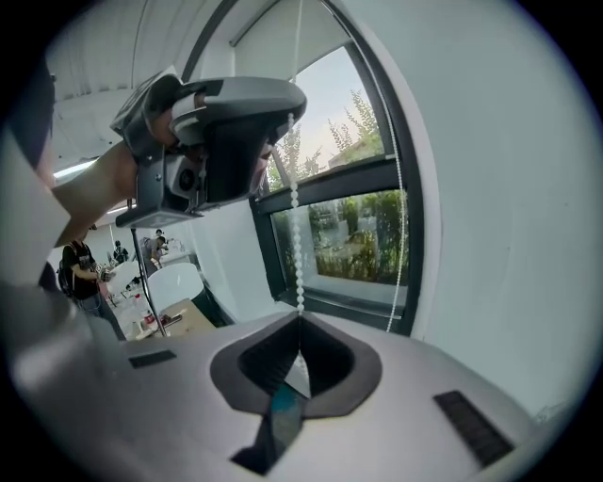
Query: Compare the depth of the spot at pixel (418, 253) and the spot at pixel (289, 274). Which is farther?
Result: the spot at pixel (289, 274)
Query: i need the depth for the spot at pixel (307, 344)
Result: 90 mm
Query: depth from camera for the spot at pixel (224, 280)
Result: 689 mm
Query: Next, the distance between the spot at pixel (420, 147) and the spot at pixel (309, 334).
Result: 431 mm
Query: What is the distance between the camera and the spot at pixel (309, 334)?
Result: 88 mm
